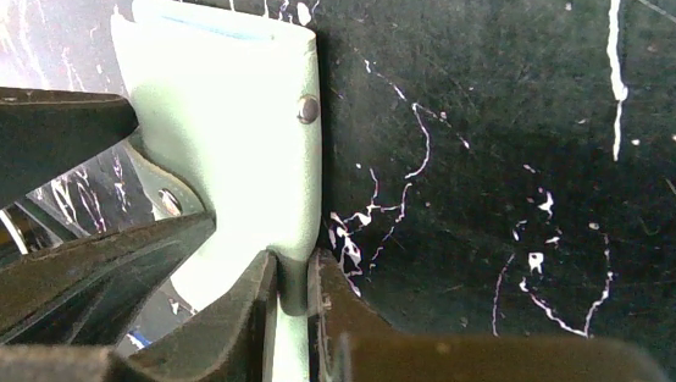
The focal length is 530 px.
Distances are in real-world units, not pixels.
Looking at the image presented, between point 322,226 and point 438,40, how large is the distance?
6.6 cm

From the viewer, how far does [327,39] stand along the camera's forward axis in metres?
0.119

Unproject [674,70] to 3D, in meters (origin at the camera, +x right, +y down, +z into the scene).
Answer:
(0.048, -0.017, 0.077)

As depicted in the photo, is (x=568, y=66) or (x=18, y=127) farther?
(x=18, y=127)

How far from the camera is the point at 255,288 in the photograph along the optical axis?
11.1 cm

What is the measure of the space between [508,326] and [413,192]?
0.037 metres

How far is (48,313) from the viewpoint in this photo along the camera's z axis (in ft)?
0.345

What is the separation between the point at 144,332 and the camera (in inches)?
12.48

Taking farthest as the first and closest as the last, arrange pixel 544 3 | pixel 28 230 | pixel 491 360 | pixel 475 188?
1. pixel 28 230
2. pixel 475 188
3. pixel 544 3
4. pixel 491 360

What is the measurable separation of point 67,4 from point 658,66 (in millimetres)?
201

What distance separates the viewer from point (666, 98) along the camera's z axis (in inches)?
3.11

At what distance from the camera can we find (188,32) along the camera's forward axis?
140mm

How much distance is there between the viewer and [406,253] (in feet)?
0.427

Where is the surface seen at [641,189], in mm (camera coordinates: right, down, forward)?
(49, 0, 87)

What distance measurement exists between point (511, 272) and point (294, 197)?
0.055m

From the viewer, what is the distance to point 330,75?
0.403ft

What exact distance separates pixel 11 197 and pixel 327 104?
10.5cm

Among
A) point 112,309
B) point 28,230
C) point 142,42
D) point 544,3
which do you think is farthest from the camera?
point 28,230

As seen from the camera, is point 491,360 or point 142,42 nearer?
point 491,360

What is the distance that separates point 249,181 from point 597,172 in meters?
0.085

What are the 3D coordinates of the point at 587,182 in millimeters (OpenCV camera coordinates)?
(43, -1, 92)

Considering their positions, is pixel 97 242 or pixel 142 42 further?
pixel 142 42

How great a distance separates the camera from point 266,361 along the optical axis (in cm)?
11.5
